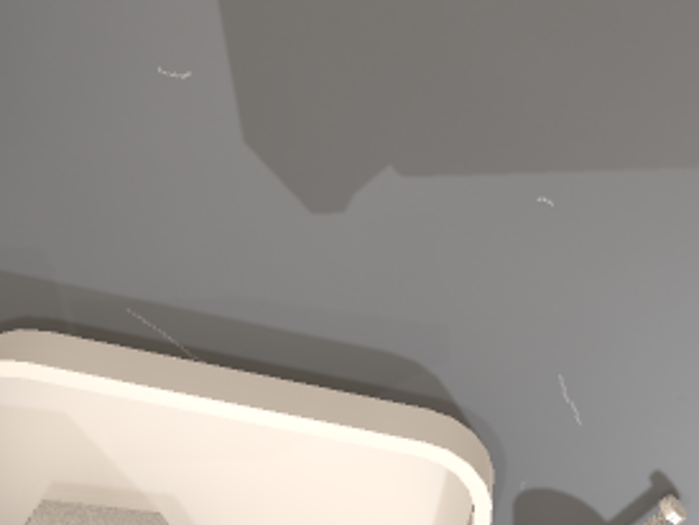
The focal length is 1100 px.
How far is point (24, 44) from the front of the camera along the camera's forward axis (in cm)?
18.6

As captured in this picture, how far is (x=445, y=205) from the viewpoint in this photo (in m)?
0.187

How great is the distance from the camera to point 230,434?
0.209 m

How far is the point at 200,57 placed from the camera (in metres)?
0.182

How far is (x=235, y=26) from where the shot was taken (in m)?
0.179
